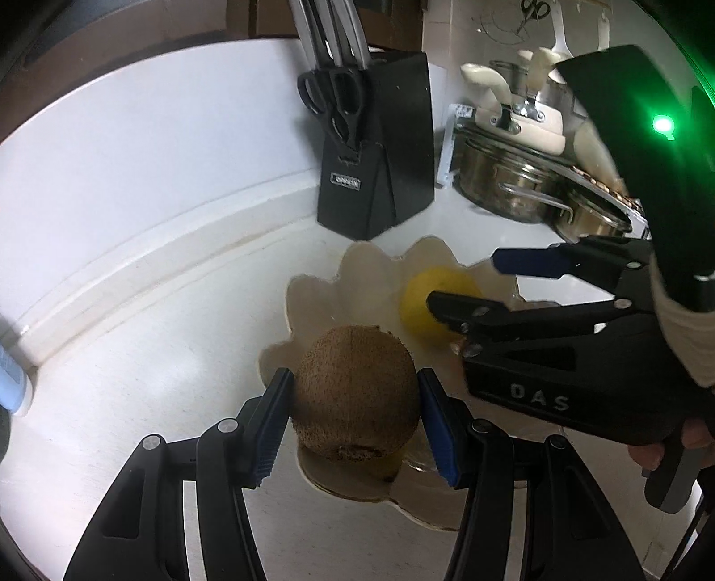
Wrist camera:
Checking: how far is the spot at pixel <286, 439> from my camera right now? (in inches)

6.2 inches.

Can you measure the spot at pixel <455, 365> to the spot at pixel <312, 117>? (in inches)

12.6 inches.

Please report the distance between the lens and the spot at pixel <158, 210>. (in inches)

8.9 inches.

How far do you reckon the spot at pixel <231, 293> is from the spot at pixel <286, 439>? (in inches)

6.2 inches.

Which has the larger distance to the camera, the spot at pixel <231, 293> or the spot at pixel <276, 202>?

The spot at pixel <276, 202>.

